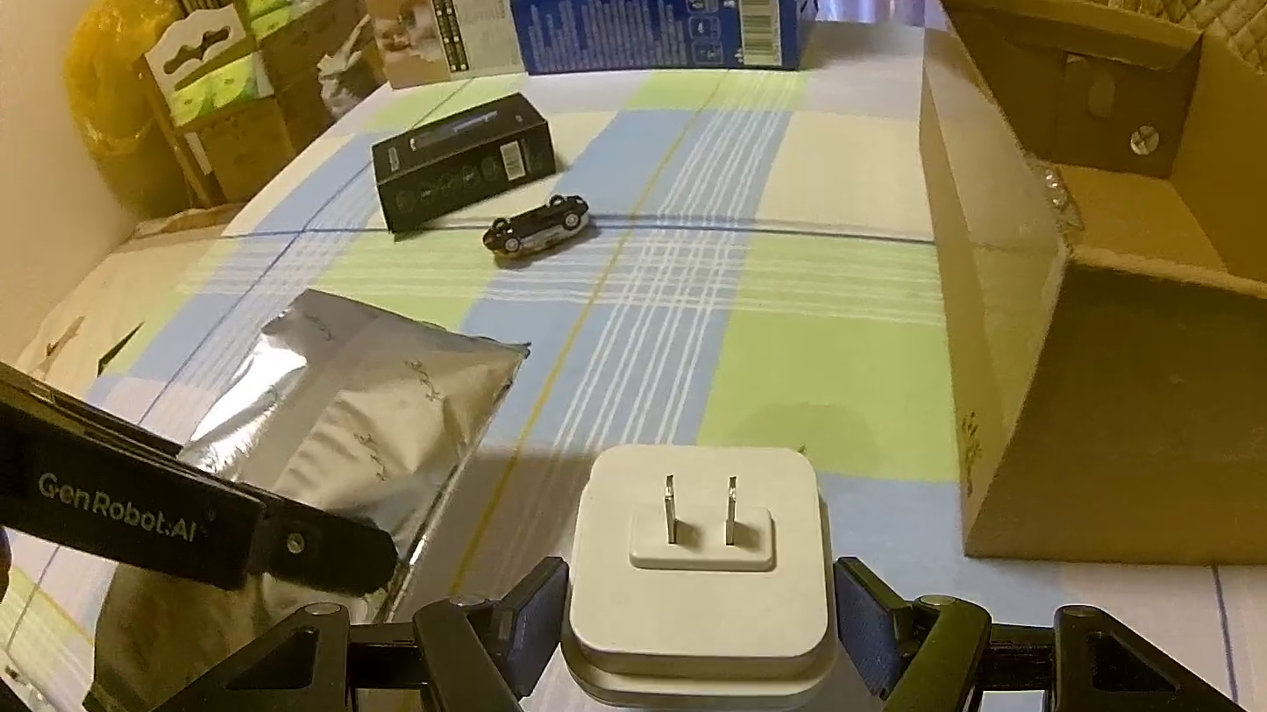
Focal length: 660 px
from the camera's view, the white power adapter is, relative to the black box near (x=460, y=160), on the right.
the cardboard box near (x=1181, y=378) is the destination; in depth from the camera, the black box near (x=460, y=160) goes closer
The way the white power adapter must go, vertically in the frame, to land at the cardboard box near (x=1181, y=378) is up.
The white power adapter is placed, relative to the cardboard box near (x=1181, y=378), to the left in this shot.
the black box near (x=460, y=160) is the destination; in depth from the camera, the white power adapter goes farther
